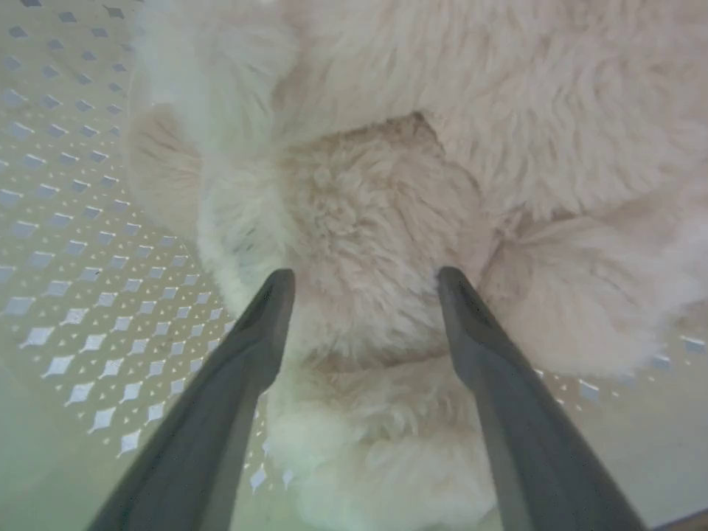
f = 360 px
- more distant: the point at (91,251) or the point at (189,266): The point at (189,266).
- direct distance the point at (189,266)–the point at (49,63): 10.7 centimetres.
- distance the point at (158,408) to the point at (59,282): 6.5 centimetres.
